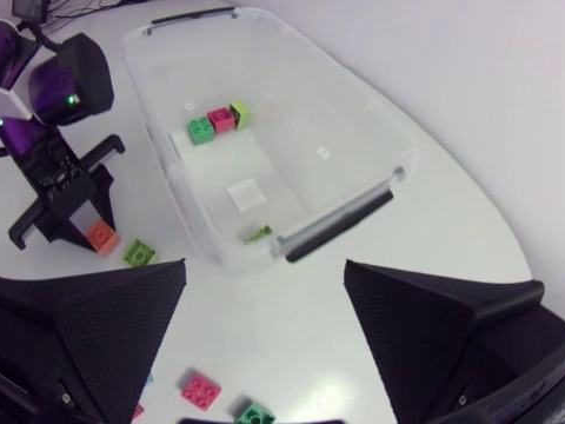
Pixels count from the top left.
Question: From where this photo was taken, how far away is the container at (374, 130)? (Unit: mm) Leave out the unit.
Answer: 227

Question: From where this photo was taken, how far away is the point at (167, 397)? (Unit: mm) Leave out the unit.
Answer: 220

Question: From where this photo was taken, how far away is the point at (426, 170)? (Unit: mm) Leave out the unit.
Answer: 454

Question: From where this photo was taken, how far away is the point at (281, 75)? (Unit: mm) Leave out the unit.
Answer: 291

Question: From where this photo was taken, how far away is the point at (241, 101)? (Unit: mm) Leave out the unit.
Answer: 377

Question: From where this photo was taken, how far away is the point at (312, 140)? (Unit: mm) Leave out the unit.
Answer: 298

